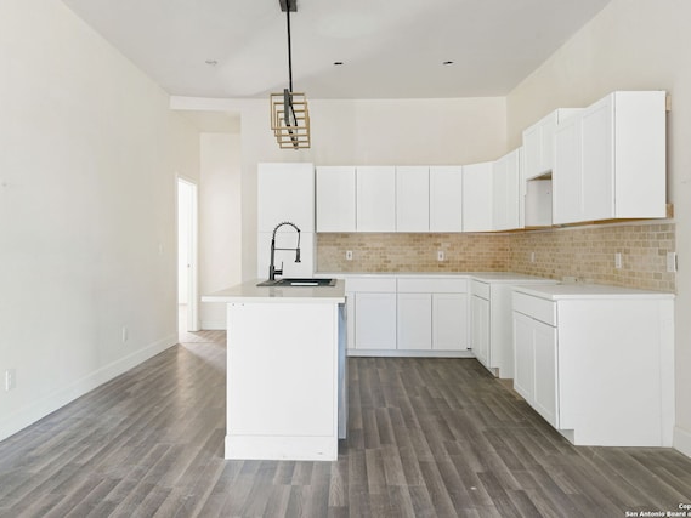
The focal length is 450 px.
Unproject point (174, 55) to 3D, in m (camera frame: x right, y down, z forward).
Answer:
(-1.63, -1.95, 4.29)

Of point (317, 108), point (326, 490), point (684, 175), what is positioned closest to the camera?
point (326, 490)

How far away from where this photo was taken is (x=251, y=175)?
5544mm

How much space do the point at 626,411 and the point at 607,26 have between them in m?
2.74

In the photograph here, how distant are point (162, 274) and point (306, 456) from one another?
3470 millimetres

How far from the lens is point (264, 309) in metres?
2.58

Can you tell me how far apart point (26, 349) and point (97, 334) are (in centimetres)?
86

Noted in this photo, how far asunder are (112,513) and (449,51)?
4.27 m

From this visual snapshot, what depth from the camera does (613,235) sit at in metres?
3.29

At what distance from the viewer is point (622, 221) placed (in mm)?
3063

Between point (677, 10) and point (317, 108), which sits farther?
point (317, 108)

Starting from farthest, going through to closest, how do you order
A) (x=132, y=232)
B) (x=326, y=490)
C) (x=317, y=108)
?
(x=317, y=108) > (x=132, y=232) > (x=326, y=490)

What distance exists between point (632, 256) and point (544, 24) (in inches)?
79.7

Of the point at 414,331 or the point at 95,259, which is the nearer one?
the point at 95,259

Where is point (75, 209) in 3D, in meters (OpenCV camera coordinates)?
(-2.16, -0.40, 3.59)

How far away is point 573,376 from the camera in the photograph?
273 cm

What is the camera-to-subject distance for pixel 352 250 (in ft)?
18.3

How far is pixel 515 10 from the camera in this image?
11.4ft

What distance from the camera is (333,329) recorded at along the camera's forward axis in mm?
2574

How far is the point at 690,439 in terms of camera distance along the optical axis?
2550 millimetres

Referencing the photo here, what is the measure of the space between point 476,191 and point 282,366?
3.43 meters

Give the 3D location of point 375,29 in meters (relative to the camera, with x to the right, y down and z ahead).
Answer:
(0.25, -1.91, 3.76)
